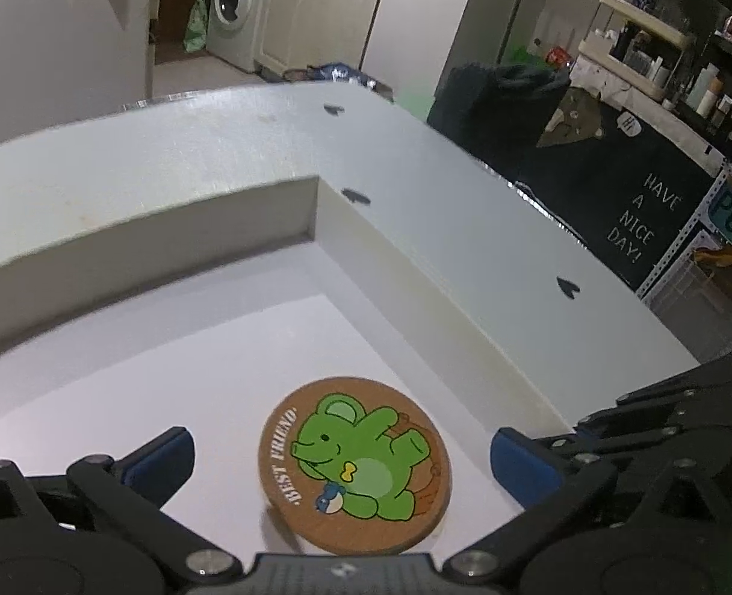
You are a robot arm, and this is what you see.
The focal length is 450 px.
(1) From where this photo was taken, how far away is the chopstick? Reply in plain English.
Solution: No chopstick in view, so I can't say.
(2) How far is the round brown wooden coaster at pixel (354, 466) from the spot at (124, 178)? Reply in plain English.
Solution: Somewhere around 300 mm.
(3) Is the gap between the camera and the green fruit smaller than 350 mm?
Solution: I don't see a green fruit.
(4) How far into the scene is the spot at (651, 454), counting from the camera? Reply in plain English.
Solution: The spot at (651, 454) sits about 138 mm away.
